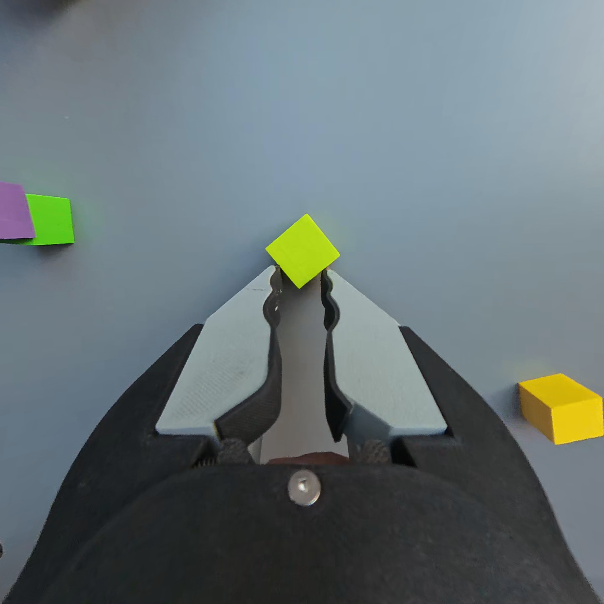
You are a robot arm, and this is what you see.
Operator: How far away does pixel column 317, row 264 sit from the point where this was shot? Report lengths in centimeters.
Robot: approximately 13.2 cm
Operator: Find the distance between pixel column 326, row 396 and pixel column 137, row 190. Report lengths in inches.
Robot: approximately 6.0 in
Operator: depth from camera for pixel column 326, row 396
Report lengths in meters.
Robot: approximately 0.082 m
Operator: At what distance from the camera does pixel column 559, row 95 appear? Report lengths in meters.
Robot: approximately 0.131 m
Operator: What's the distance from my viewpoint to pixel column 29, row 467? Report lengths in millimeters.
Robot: approximately 207 mm
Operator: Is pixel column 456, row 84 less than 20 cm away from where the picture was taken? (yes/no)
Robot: yes
